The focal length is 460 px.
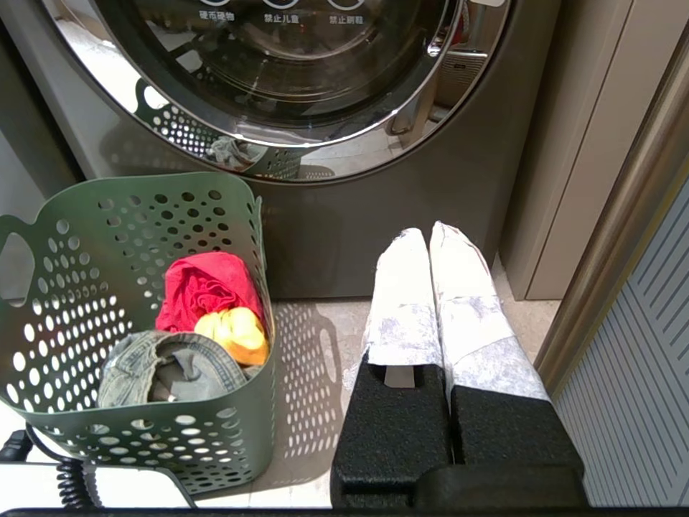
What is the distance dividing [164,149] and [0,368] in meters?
0.326

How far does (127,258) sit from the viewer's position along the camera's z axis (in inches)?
29.13

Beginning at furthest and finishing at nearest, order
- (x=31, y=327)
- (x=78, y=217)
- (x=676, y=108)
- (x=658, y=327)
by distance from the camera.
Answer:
1. (x=78, y=217)
2. (x=31, y=327)
3. (x=658, y=327)
4. (x=676, y=108)

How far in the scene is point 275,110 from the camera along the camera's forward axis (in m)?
0.614

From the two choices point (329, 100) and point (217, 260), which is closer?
point (329, 100)

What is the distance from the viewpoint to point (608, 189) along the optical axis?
67.3cm

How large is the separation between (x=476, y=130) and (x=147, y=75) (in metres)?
0.422

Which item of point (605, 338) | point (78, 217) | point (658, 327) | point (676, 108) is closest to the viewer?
point (676, 108)

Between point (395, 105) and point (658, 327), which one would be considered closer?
point (658, 327)

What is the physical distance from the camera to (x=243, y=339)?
703 millimetres

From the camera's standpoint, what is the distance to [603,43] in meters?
0.523

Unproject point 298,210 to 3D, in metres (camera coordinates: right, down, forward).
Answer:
(-0.071, -0.076, 0.726)

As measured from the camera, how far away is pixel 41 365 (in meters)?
0.540

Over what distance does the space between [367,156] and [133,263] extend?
401mm

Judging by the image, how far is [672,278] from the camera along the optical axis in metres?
0.307

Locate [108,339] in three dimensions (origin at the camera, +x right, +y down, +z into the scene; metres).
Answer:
(-0.344, 0.118, 0.708)

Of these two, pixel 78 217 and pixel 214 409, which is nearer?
pixel 214 409

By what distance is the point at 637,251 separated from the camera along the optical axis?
338 mm

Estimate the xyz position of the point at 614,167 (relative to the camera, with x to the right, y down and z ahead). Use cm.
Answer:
(39.8, -13.5, 64.6)

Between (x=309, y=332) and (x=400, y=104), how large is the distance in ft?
1.440

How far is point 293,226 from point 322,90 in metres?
0.234

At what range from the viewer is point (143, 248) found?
29.13 inches

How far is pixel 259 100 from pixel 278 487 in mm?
531
